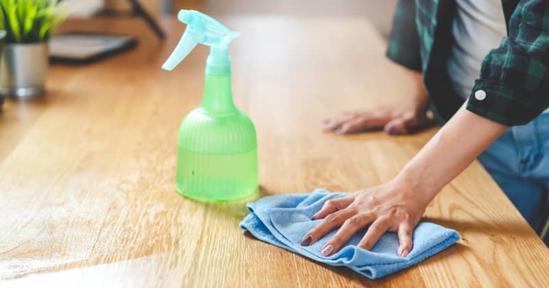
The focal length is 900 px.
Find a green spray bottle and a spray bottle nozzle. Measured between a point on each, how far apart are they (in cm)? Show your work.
Green spray bottle: pixel (214, 121), depth ≈ 121.3 cm
Spray bottle nozzle: pixel (202, 36), depth ≈ 117.1 cm
Gap in the image plane ≈ 11.1 cm
Depth gap = 121.3 − 117.1 = 4.2 cm
Total distance = √(gap in the image plane² + depth gap²) = √(11.1² + 4.2²) = 11.9 cm
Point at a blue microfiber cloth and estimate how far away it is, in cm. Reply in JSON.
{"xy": [298, 222], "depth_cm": 115.3}
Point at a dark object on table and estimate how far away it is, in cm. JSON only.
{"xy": [87, 46], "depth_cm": 202.9}
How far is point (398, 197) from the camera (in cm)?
117.8
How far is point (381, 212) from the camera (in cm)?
115.7
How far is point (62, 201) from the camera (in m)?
1.21
